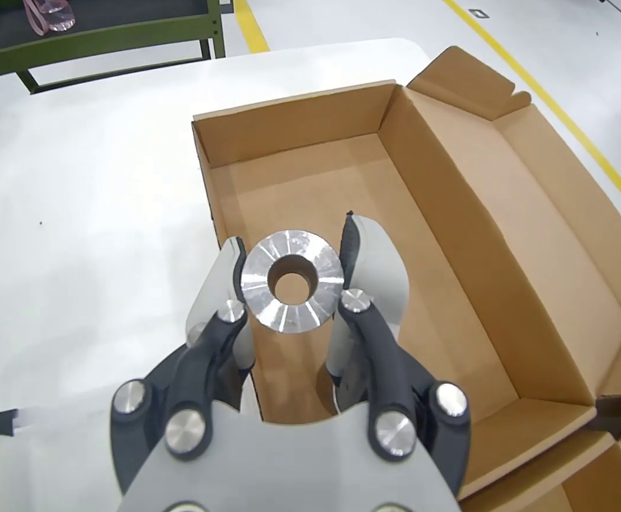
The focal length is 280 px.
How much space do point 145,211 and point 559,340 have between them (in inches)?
14.44

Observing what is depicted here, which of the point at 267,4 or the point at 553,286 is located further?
the point at 267,4

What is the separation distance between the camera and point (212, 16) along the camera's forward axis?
62.1 cm

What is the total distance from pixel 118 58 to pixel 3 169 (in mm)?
1222

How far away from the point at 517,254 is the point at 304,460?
228 mm

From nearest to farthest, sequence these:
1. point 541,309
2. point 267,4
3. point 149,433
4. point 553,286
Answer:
1. point 149,433
2. point 541,309
3. point 553,286
4. point 267,4

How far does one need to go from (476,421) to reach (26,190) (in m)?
0.483

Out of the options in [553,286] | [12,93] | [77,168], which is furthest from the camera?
[12,93]

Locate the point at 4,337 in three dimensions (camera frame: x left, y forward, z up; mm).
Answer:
(262, 219, -71)

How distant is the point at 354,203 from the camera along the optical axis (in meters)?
0.293

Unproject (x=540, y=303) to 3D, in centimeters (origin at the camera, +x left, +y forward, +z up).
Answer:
(-16.6, 20.2, -3.5)

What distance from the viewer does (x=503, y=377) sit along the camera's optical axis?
0.800ft

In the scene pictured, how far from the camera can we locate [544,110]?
129.9cm

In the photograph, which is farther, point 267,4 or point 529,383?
point 267,4

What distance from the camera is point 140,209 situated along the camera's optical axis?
0.273 m

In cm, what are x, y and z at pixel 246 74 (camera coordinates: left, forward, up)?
(8.7, 34.9, 24.1)

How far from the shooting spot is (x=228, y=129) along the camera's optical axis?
254mm

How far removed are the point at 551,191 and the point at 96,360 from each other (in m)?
0.516

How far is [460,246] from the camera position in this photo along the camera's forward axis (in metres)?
0.259

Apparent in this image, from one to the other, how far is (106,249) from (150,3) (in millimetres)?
844

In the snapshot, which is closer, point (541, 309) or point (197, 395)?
point (197, 395)

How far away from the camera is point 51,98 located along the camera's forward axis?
0.311m

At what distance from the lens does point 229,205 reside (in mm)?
279
